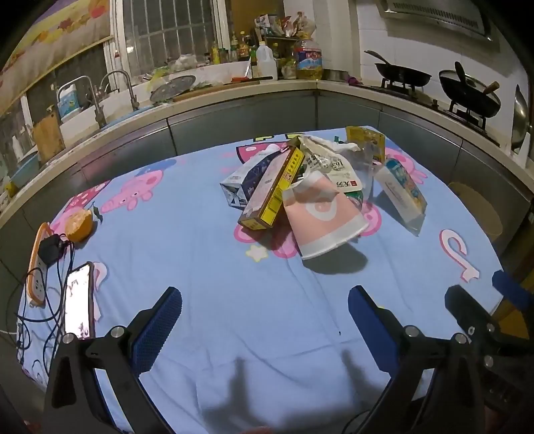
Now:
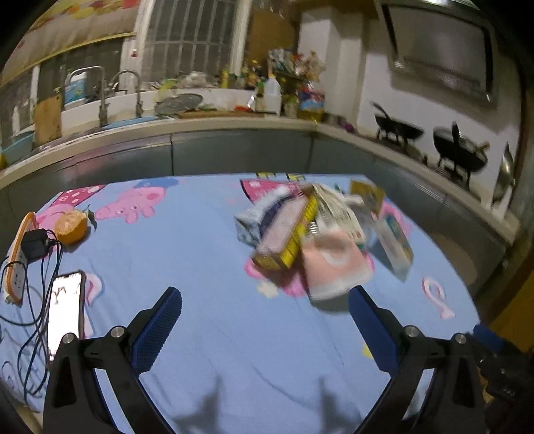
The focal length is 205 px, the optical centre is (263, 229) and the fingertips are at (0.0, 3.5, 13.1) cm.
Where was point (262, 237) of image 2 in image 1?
[249, 199]
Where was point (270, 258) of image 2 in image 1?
[251, 218]
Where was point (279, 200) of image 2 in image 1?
[266, 158]
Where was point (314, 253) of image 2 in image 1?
[297, 208]
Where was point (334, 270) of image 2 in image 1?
[322, 225]
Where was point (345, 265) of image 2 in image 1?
[335, 218]
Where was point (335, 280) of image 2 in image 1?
[325, 236]
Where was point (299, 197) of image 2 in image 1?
[284, 152]
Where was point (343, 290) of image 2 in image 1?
[333, 247]
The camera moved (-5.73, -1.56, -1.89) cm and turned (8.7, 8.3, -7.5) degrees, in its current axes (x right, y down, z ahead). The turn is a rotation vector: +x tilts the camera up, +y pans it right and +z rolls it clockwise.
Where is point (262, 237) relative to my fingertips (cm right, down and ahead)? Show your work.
In image 1: (249, 199)
Lens distortion: small
With the camera's turn undone = (249, 199) rotated by (-8.7, -8.3, 7.5) degrees = (221, 226)
Parallax in x = 221 - 262 = -41 px
Pixels from centre = 221 - 263 = -42 px
Depth = (focal length * move right - pixels from centre * move ahead) / parallax = (205 * (-5.73) - (-42) * (-1.89)) / (-41) = (-1174.65 - 79.38) / (-41) = -1254.03 / (-41) = 30.6 cm
Right of the camera = (x - centre x) * depth / focal length = (262 - 263) * 30.6 / 205 = -0.1 cm
Down from the camera = (y - centre y) * depth / focal length = (237 - 229) * 30.6 / 205 = 1.2 cm
Offset = (right, down, depth) - fingertips = (-0.1, 1.2, 30.6) - (0.0, 3.5, 13.1) = (-0.1, -2.3, 17.5) cm
Between the fingers? no
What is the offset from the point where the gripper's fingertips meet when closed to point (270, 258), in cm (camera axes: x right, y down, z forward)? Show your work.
In image 1: (251, 218)
Lens distortion: small
With the camera's turn undone = (251, 218) rotated by (-8.7, -8.3, 7.5) degrees = (220, 246)
Parallax in x = 220 - 270 = -50 px
Pixels from centre = 220 - 263 = -43 px
Depth = (focal length * move right - pixels from centre * move ahead) / parallax = (205 * (-5.73) - (-43) * (-1.89)) / (-50) = (-1174.65 - 81.27) / (-50) = -1255.92 / (-50) = 25.1 cm
Right of the camera = (x - centre x) * depth / focal length = (270 - 263) * 25.1 / 205 = 0.9 cm
Down from the camera = (y - centre y) * depth / focal length = (258 - 229) * 25.1 / 205 = 3.6 cm
Offset = (right, down, depth) - fingertips = (0.9, 3.6, 25.1) - (0.0, 3.5, 13.1) = (0.9, 0.1, 12.0) cm
Between the fingers? no
